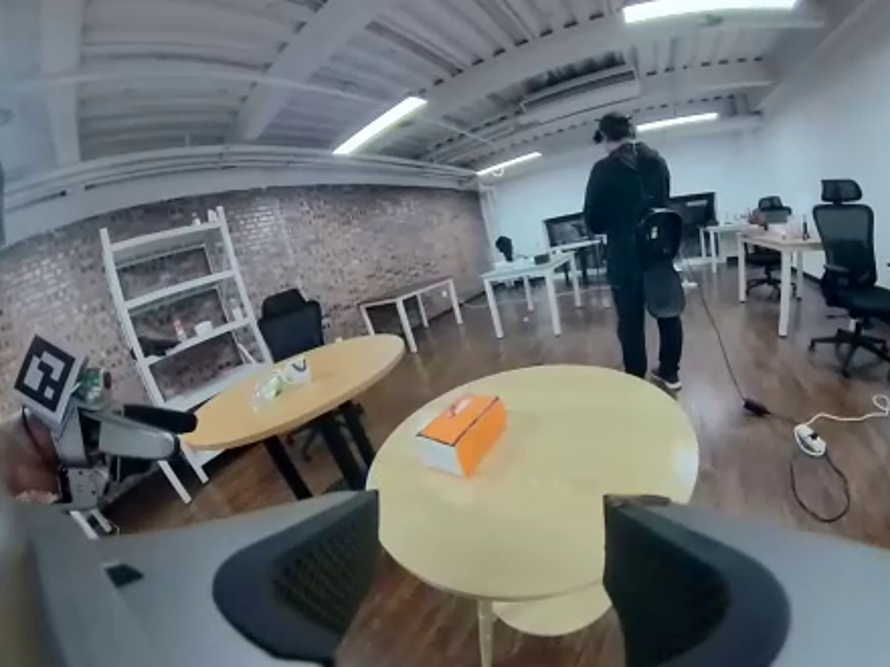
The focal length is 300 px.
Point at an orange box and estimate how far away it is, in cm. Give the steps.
Pixel: (468, 431)
Edge pixels: (433, 466), (499, 400)
Size in pixels = √((499 − 433)² + (466 − 400)²) = 93 px
Actual size ≈ 15.9 cm
Depth = focal length × actual size / size in pixels = 300 × 15.9 / 93 = 51.3 cm
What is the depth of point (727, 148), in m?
3.770
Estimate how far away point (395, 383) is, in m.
2.903
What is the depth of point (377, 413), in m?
2.359
